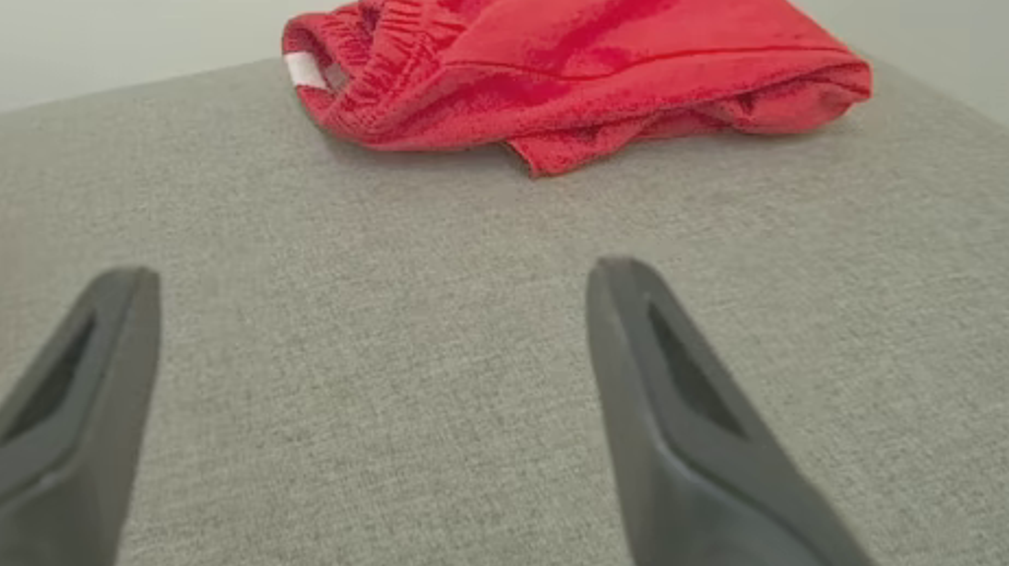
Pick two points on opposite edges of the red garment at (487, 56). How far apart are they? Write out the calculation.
Real span ≈ 19.9 cm
Endpoints: (293, 73), (822, 29)
Span in the image = sqrt((822 - 293)^2 + (73 - 29)^2) = 531 px
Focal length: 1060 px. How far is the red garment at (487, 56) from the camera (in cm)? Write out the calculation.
Distance = focal length * real span / span in the image = 1060 * 19.9 / 531 = 39.7 cm
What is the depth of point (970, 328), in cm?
28.4
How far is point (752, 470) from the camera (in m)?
0.085
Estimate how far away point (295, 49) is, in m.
0.432
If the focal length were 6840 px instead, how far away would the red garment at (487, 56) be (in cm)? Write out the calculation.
Distance = focal length * real span / span in the image = 6840 * 19.9 / 531 = 256.3 cm
